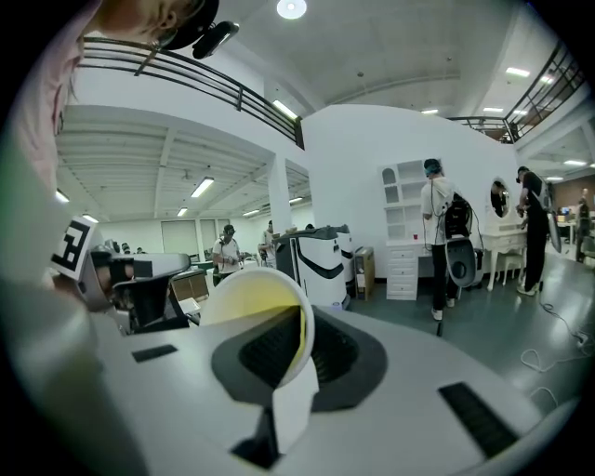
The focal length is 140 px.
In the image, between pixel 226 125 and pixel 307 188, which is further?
pixel 307 188

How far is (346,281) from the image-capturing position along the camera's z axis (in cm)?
181.4

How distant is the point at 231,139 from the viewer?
1462 millimetres

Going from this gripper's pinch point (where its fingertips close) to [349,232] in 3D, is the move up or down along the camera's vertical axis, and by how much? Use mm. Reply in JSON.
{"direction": "up", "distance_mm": 101}

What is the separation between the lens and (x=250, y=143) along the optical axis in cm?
162.5

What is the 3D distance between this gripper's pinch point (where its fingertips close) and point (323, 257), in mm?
1188

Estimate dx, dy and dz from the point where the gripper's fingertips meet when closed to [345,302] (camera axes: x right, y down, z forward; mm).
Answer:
(467, 683, 1317)

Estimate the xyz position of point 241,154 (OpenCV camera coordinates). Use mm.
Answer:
(-1123, -1463, 2184)

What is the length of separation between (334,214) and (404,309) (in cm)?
181.7

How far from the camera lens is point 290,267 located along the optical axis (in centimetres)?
139.2

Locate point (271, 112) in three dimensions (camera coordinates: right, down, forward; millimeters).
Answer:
(-641, -2417, 2179)

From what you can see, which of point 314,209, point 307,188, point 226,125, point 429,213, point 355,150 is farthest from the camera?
point 307,188

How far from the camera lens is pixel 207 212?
4744 mm

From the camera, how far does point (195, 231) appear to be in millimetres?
4792

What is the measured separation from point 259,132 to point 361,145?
65.25 inches

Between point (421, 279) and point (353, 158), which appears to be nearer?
point (421, 279)

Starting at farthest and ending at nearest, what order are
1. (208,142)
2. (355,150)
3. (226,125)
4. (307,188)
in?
(307,188)
(355,150)
(208,142)
(226,125)

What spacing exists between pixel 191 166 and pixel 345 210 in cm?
298.9

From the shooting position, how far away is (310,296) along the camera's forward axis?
1.281 m

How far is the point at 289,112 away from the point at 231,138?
351.5 cm

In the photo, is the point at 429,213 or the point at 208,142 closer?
the point at 429,213

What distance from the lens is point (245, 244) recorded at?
5294mm

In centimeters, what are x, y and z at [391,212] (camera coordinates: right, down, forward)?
(127.2, -34.1, 181.0)

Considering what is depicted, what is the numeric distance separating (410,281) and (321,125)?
3.165 metres

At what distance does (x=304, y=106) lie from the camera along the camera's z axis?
3365 mm

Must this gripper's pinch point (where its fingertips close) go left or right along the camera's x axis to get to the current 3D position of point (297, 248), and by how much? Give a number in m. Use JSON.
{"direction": "left", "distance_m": 0.057}

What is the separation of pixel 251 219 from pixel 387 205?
5.025 m
